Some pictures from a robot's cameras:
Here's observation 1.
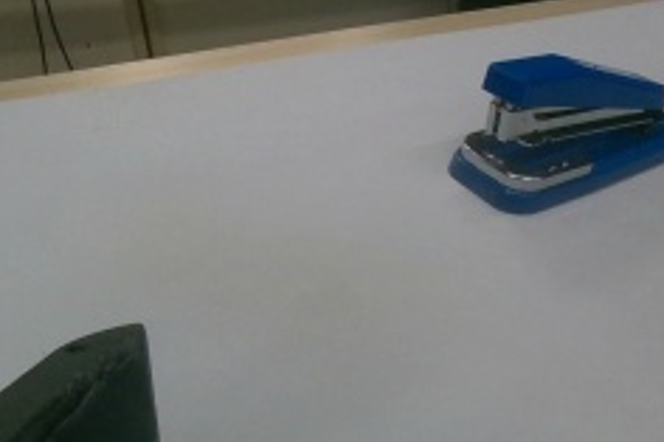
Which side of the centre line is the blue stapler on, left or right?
right
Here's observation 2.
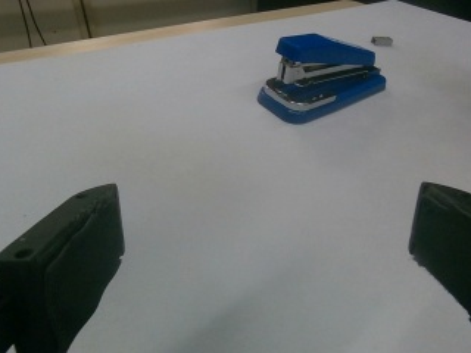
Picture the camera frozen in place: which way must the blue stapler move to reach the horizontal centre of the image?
left
